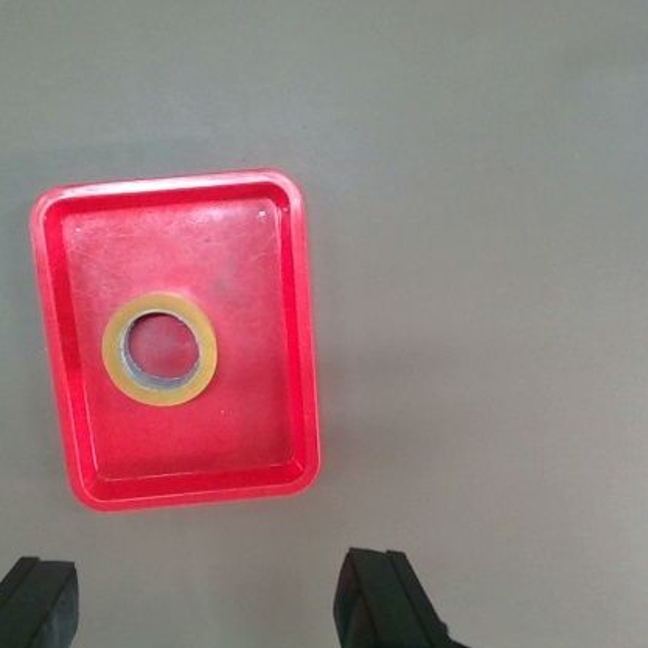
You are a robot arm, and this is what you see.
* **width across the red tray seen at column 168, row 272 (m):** 0.262
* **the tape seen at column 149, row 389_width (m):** 0.111
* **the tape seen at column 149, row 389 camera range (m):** 0.599
